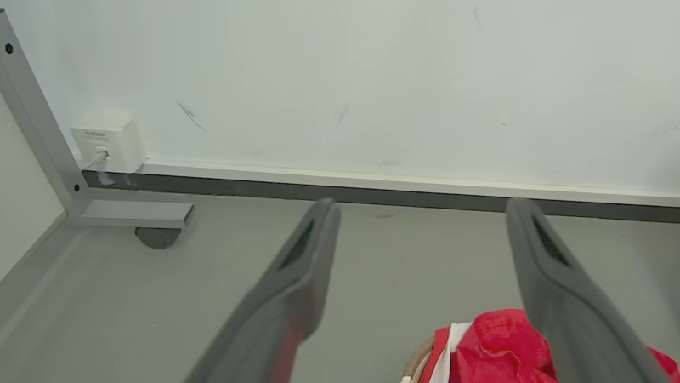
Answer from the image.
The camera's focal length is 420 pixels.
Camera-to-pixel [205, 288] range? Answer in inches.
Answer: approx. 27.6 in
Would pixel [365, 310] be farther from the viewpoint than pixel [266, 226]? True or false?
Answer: false
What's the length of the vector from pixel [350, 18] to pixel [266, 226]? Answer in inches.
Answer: approx. 15.8 in
